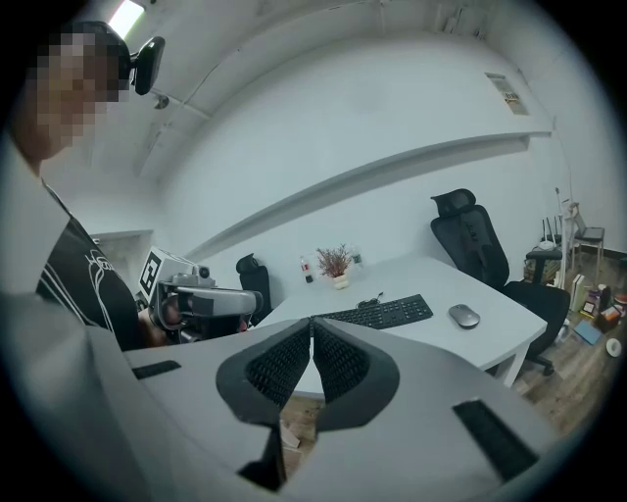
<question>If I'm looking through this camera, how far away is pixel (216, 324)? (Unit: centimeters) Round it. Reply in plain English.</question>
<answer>Pixel (216, 324) sits about 16 cm away.</answer>
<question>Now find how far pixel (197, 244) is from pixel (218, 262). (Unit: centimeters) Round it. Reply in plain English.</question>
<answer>35 cm</answer>
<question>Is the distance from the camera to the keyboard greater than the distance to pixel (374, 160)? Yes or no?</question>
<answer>no</answer>
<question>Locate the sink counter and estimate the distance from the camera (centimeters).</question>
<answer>I'd need a view that shows the sink counter, and this one doesn't.</answer>
